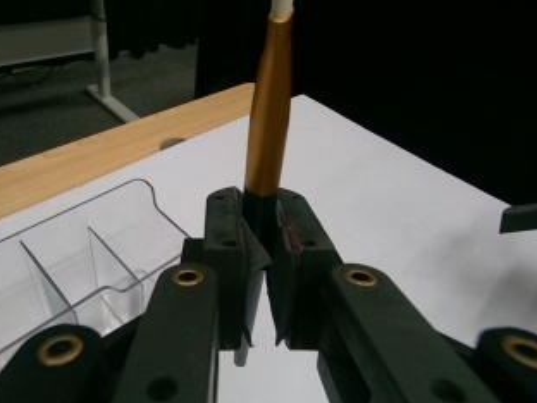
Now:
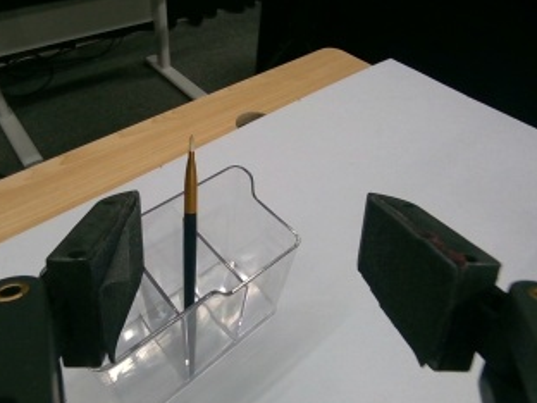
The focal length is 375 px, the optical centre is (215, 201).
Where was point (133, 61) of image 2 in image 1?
[73, 89]
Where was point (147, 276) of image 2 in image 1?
[45, 277]
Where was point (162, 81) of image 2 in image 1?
[102, 110]
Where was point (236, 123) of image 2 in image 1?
[159, 147]
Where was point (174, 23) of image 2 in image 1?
[116, 55]
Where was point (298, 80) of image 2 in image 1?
[221, 110]
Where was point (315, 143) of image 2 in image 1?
[231, 166]
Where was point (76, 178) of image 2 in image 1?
out of view
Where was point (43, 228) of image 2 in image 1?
out of view
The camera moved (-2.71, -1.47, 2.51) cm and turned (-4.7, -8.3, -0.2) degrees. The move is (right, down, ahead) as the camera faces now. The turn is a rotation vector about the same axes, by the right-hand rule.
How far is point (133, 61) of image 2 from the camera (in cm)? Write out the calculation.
Same point in image 1: (73, 89)
Lens distortion: small
Corrected for the turn = (73, 89) rotated by (4.7, 8.3, 0.2) degrees = (130, 60)
Disparity in x = 130 - 133 = -3 px, too small to triangulate
Depth by eye ≈ 182.8 cm
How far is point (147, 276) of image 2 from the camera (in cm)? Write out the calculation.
Same point in image 1: (45, 277)
Lens distortion: small
Corrected for the turn = (45, 277) rotated by (4.7, 8.3, 0.2) degrees = (108, 242)
Disparity in x = 108 - 147 = -39 px
Pixels from centre = 108 - 215 = -107 px
Depth = (focal length · move right - pixels from centre · move ahead) / disparity = (375 · (-2.71) - (-107) · 2.51) / (-39) = (-1016.25 - (-268.57)) / (-39) = -747.68 / (-39) = 19.2 cm
